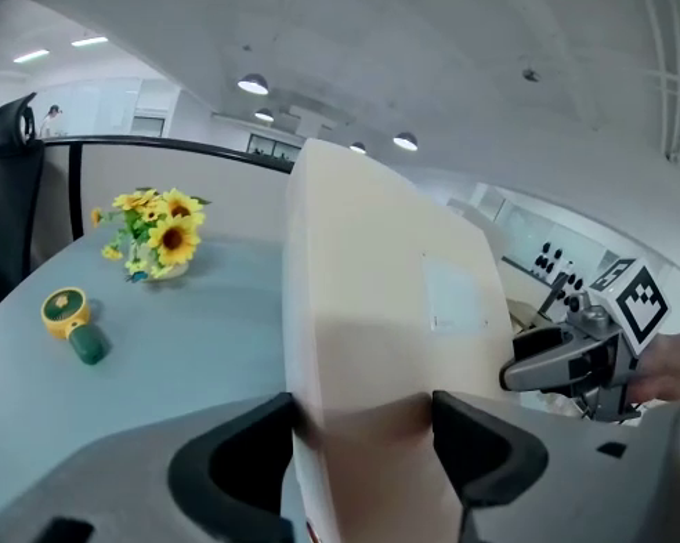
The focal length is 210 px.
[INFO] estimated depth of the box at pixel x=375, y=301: 0.1 m
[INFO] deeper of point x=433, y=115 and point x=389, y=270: point x=433, y=115
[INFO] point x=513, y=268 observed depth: 1.2 m
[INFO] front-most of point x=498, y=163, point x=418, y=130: point x=498, y=163
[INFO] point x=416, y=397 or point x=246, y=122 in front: point x=416, y=397
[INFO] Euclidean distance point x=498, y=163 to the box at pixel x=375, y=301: 4.3 m
